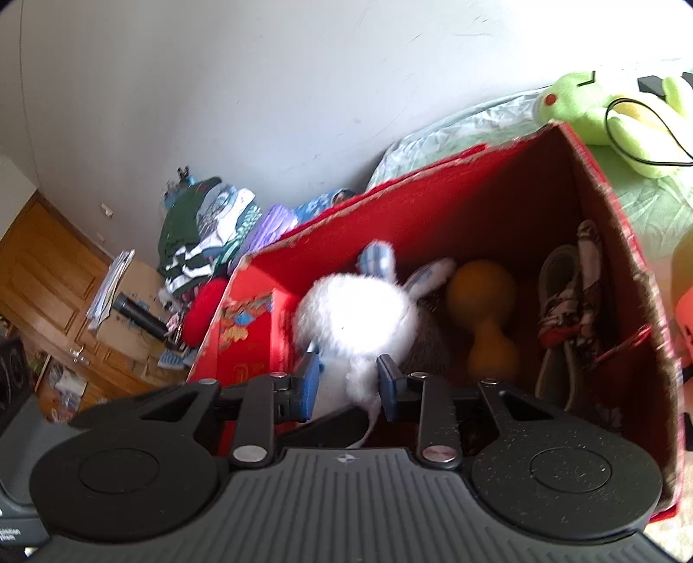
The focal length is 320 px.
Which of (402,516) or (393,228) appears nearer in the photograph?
(402,516)

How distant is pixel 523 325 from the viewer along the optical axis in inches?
7.98

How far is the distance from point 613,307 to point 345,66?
1.808ft

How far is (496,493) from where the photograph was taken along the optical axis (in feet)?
0.139

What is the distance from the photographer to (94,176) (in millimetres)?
1093

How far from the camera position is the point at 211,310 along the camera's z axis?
598mm

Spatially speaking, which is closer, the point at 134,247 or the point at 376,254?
the point at 376,254

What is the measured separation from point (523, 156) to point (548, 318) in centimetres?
9.7

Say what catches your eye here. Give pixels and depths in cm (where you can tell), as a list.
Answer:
- red cardboard box (455, 186): 19.3 cm
- shoe (563, 312): 15.9 cm
- green frog plush (606, 108)
- white plush bunny (359, 321): 17.0 cm
- orange gourd-shaped toy (485, 312): 20.5 cm

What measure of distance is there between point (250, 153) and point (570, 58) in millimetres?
720

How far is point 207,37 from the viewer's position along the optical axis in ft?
1.566

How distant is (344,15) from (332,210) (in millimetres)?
410

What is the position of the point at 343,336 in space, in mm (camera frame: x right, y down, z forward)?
(-2, 29, 169)

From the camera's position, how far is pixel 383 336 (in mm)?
171

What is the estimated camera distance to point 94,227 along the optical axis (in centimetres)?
162.3

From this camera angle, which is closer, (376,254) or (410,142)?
(376,254)

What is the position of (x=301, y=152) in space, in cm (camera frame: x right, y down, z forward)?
(-10.1, -29.2, 68.8)

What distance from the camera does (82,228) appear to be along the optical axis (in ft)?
5.692
